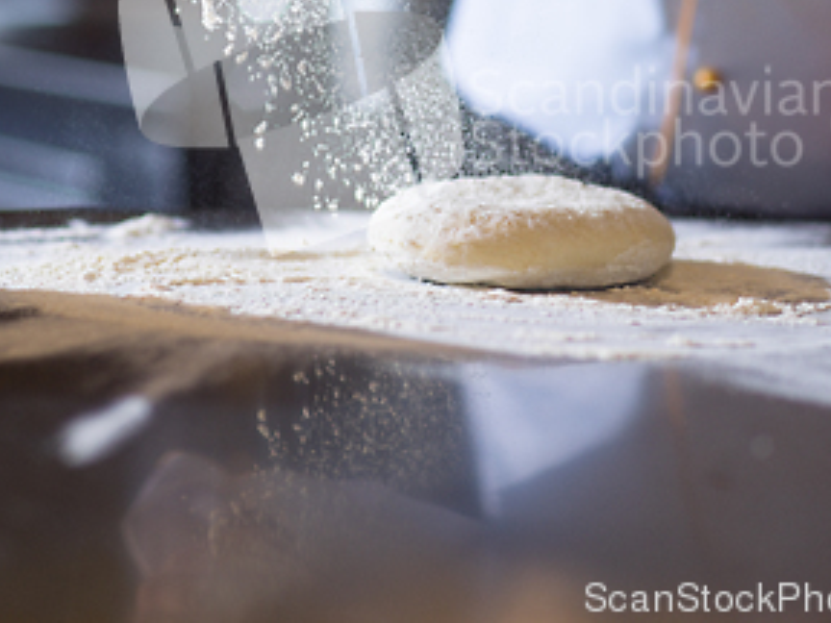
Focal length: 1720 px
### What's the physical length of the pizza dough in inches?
5.9 inches.

